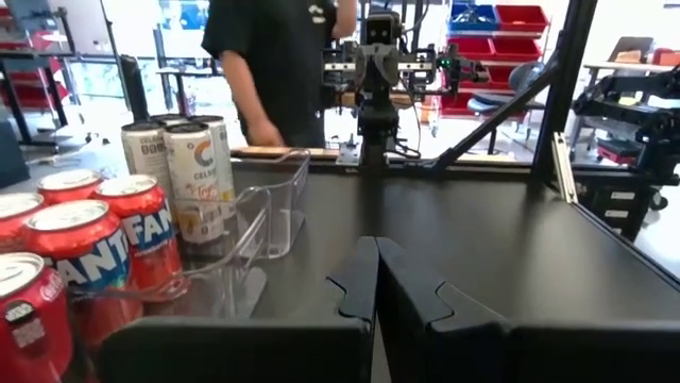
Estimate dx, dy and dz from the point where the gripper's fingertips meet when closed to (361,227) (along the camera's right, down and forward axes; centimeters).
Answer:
(1.7, 2.8, 39.4)

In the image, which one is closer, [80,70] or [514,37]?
[514,37]

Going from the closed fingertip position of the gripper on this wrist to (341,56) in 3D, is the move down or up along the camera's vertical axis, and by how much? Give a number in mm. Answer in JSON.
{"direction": "up", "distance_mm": 245}

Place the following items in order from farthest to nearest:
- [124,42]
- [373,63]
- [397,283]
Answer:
[124,42] → [373,63] → [397,283]

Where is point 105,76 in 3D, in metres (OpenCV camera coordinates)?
(-2.820, -1.407, 4.040)

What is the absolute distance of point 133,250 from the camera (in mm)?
364

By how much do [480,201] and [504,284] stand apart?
234 mm

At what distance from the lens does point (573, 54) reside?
651 mm

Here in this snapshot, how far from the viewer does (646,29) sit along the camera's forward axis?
2.612 metres

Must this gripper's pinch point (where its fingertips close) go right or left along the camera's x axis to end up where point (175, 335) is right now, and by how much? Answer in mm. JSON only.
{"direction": "left", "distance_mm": 27}

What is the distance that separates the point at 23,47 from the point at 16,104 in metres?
0.602

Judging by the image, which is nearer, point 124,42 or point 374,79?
point 374,79

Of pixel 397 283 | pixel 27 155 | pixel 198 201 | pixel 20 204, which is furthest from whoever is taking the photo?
pixel 27 155

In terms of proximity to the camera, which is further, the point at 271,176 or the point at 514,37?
the point at 514,37

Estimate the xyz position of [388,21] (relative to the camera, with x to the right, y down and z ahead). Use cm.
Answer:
(7.0, -27.0, 53.4)

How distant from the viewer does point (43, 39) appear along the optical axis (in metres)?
3.667

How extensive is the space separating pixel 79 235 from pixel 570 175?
2.473ft

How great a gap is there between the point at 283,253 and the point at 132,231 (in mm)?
170

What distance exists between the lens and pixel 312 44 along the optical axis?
107.9 cm

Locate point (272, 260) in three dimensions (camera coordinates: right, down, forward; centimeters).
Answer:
(-8.8, 8.1, 42.7)

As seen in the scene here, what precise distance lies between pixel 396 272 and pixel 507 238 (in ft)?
1.522

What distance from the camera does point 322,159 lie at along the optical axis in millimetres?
785

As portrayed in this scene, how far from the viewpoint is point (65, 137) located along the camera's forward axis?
3627mm

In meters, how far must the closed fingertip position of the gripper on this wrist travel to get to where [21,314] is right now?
0.222

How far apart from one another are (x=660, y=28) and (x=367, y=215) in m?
3.372

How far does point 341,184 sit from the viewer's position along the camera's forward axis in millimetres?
655

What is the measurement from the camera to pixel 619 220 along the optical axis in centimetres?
80.2
